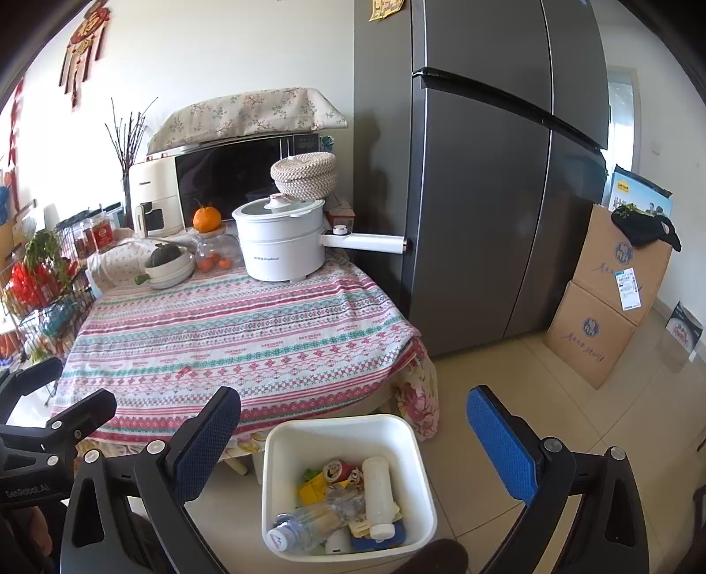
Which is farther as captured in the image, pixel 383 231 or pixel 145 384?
pixel 383 231

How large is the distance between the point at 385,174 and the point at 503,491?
0.91m

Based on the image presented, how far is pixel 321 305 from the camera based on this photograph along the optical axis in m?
0.58

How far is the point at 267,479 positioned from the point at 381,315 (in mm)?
368

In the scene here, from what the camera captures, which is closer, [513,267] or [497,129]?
[497,129]

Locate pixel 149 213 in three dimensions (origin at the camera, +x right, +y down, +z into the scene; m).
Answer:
(-0.714, -0.338, 0.703)

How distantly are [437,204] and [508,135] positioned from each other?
27.8cm

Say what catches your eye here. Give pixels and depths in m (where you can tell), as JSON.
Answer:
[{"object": "grey fridge", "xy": [485, 198], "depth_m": 0.567}, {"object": "clear water bottle", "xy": [304, 525]}, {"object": "white bottle", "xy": [377, 495], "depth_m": 0.395}, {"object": "white bin", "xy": [349, 481], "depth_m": 0.424}, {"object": "table", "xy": [229, 335], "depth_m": 0.497}]

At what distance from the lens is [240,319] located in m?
0.54

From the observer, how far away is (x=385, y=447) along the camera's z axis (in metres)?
0.45

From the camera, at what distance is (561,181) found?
58.5 centimetres

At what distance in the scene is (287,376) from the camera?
0.41 m

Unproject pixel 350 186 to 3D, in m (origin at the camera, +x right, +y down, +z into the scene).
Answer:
(-0.018, -0.527, 1.070)

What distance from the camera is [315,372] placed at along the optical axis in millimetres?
419

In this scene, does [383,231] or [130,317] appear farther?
[383,231]

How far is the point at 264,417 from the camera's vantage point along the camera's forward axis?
1.231ft

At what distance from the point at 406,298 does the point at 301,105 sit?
62.2 centimetres

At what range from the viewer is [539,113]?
463 mm
